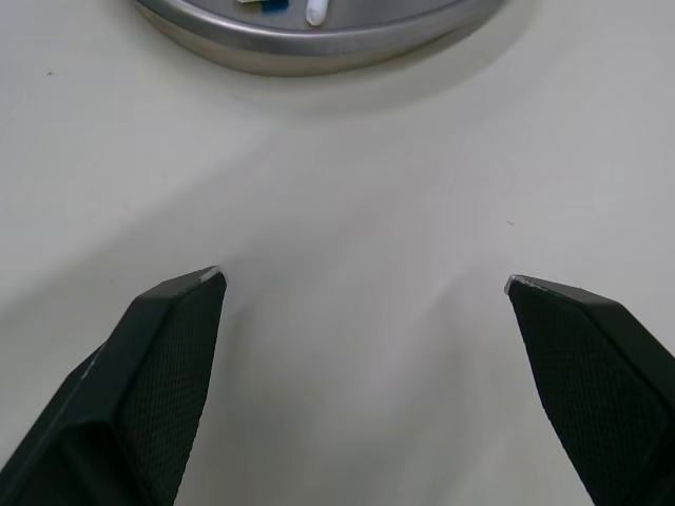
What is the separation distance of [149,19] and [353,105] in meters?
0.07

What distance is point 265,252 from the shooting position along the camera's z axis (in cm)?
12.0

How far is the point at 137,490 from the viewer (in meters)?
0.06

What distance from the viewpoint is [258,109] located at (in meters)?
0.13

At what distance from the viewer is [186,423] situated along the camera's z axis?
0.07m

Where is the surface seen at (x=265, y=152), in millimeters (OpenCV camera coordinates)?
(-23, -33, 130)

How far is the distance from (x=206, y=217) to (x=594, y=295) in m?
0.10

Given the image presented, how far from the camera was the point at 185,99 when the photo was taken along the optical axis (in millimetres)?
130

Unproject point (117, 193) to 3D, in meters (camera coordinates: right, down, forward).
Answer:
(-0.064, -0.018, 0.119)

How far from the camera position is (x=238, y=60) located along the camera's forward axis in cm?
12.7

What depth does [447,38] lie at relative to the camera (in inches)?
6.18

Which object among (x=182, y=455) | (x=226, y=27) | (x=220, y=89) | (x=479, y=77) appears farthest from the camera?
(x=479, y=77)

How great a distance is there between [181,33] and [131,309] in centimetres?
9.4

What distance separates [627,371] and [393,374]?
63 mm

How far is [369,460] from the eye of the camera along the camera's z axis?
0.11 metres

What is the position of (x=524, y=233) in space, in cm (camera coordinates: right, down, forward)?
(6.3, -0.8, 13.8)

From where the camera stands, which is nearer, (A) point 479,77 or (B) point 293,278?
(B) point 293,278

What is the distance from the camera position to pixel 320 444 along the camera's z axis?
106 mm

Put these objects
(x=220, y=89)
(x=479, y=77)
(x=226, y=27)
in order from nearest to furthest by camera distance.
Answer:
(x=226, y=27) < (x=220, y=89) < (x=479, y=77)

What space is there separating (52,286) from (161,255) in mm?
29

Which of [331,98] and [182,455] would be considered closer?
[182,455]

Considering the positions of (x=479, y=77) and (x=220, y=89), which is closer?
(x=220, y=89)

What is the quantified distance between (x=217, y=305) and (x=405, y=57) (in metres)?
0.11
